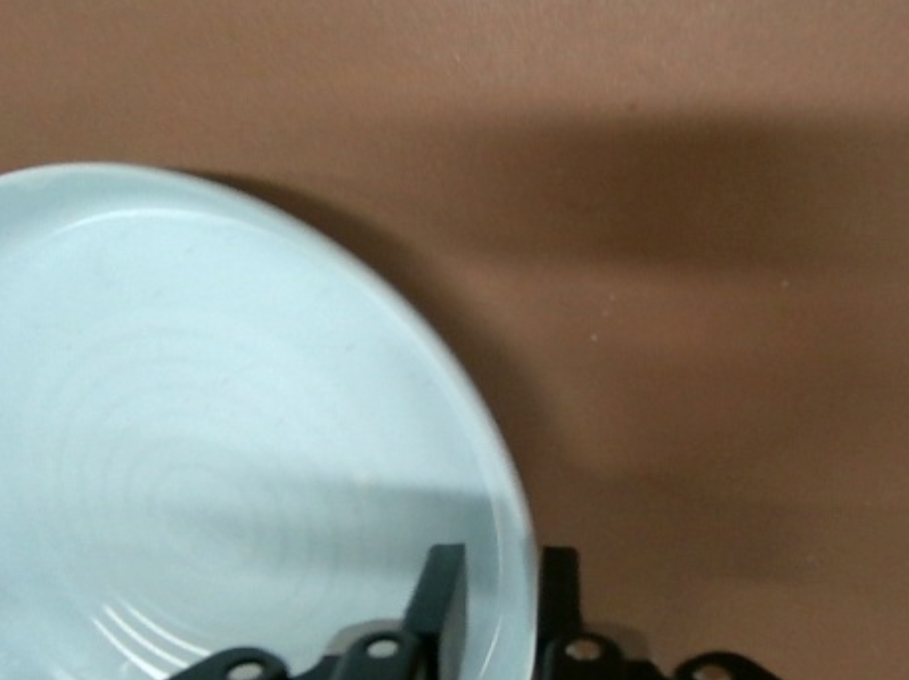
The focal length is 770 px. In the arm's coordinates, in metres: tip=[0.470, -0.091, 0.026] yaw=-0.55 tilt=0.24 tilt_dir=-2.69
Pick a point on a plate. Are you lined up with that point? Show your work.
Plate: at (174, 434)
Spot straight below the gripper: (509, 589)
Error right in the picture ≈ -0.080 m
Error up in the picture ≈ 0.027 m
Picture right, in the arm's axes = (cos(yaw), sin(yaw)) = (cos(-0.55), sin(-0.55)) = (0.853, -0.523)
Picture up, in the arm's axes = (-sin(yaw), cos(yaw)) = (0.523, 0.853)
Move = error right * picture right + error up * picture up = -0.080 * (0.853, -0.523) + 0.027 * (0.523, 0.853) = (-0.054, 0.065) m
Goal = tip + move = (0.470, -0.091) + (-0.054, 0.065) = (0.416, -0.026) m
Length of the move = sqrt((-0.054)^2 + 0.065^2) = 0.085 m
Lined up (within 0.02 m)? 0.085 >= 0.02, so no
